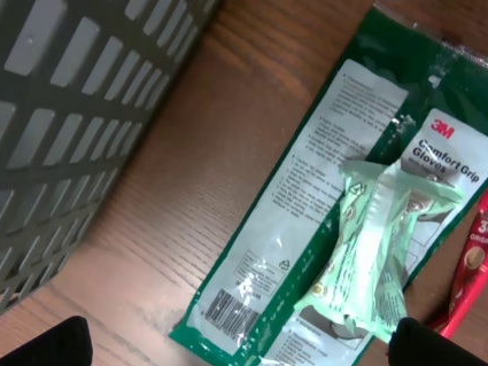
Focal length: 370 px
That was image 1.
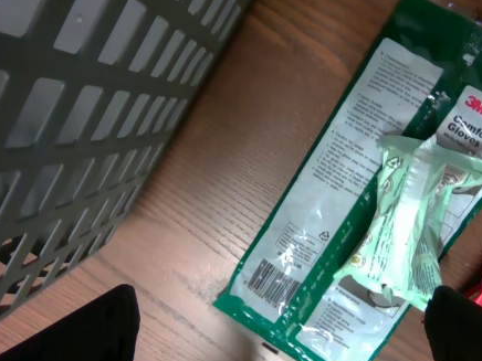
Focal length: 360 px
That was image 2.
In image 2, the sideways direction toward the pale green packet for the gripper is right.
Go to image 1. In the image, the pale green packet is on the right.
